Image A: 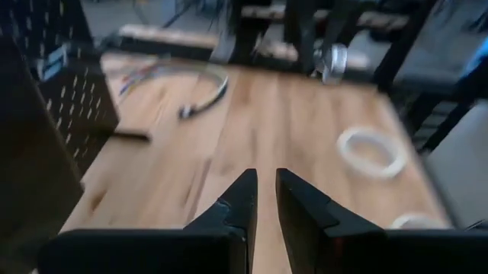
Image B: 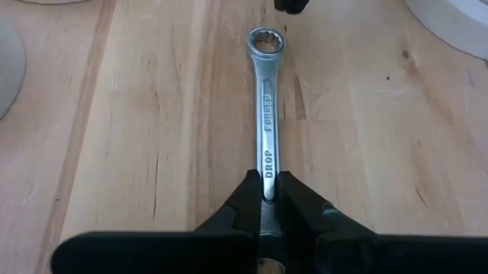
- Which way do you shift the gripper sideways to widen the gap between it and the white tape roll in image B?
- Left
